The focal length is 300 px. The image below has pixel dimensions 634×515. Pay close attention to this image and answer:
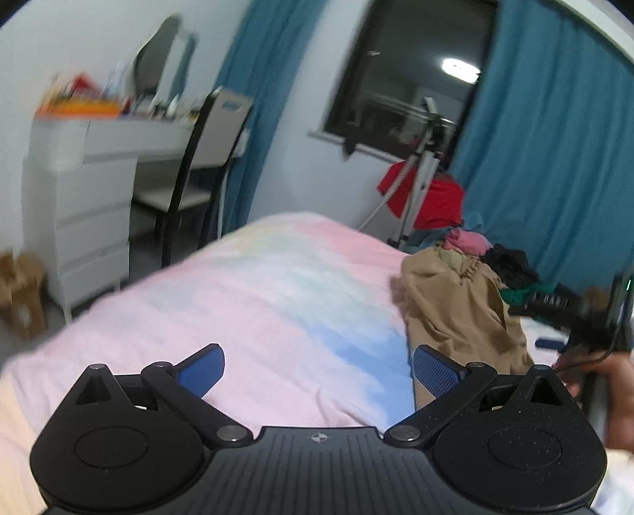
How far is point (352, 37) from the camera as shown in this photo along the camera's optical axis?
1311 millimetres

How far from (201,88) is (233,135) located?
617mm

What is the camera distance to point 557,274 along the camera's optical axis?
1332 mm

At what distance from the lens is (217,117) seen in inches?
38.66

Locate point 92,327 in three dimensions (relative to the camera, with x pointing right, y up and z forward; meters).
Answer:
(-0.199, -0.045, 0.196)

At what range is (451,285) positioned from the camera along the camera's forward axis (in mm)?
385

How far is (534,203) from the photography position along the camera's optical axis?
4.265 feet

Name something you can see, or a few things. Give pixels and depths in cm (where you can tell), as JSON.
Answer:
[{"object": "bare bedspread", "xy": [258, 285], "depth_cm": 34.1}, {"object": "white dresser", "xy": [87, 206], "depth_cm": 68.7}, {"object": "chair", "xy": [198, 166]}]

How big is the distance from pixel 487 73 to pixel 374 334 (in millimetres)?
1586

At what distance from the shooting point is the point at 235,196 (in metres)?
1.72

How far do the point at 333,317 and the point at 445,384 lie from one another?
0.24m

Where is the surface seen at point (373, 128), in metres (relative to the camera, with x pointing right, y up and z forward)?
(0.312, 0.870, 1.580)

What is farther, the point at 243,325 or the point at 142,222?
the point at 142,222

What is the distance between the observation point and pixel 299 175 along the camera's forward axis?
1676 millimetres

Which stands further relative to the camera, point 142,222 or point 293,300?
point 142,222

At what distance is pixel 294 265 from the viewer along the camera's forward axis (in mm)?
409

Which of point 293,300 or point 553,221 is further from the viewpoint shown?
point 553,221

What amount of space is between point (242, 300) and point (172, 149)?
97.2 cm
